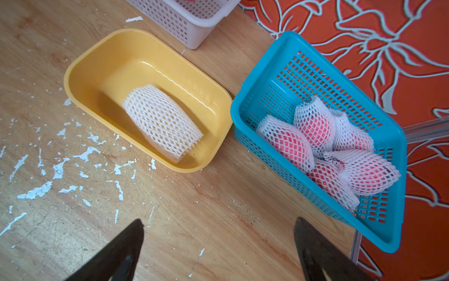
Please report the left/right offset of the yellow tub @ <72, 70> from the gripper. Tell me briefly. I'd say 8.4 inches left.
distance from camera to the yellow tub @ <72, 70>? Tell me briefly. It's about 8.9 inches away.
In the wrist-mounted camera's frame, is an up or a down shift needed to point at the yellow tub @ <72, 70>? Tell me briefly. Move up in the image.
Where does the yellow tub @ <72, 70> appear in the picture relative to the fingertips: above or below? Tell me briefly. The yellow tub @ <72, 70> appears above the fingertips in the picture.
